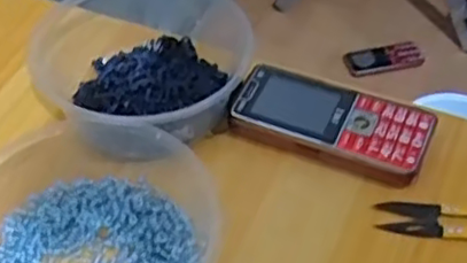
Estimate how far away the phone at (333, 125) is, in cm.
46.4
